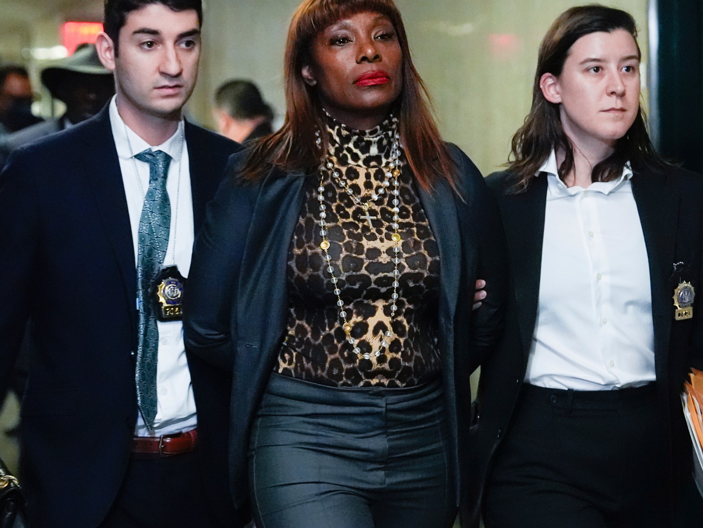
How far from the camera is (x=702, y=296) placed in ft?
10.0

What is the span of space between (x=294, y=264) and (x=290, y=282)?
43mm

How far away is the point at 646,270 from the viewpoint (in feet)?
9.73

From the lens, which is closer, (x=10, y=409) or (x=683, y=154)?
(x=683, y=154)

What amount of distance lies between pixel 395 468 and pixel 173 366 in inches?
24.6

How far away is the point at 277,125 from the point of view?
7222 millimetres

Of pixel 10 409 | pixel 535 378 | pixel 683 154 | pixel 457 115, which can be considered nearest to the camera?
pixel 535 378

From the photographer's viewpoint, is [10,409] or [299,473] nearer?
[299,473]

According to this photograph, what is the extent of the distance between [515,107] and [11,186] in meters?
2.67

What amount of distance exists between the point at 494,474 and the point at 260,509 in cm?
77

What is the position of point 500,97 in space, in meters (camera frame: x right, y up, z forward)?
(0.66, 0.74, 4.97)

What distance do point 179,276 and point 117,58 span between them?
58 cm

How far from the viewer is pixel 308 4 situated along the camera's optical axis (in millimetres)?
2712

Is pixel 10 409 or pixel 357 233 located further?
pixel 10 409

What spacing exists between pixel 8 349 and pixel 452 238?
1112 millimetres

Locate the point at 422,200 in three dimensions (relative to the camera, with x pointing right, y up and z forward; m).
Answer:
(0.17, 0.15, 2.72)

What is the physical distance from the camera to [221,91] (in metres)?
7.17

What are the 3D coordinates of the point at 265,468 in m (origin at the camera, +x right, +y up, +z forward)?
(-0.20, -0.47, 2.58)

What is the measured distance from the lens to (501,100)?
4.97m

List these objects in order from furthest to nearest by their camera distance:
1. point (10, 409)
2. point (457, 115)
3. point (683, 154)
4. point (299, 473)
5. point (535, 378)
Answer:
point (10, 409) → point (457, 115) → point (683, 154) → point (535, 378) → point (299, 473)

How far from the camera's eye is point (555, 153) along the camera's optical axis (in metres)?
3.16

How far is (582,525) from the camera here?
285cm

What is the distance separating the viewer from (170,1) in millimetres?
2843
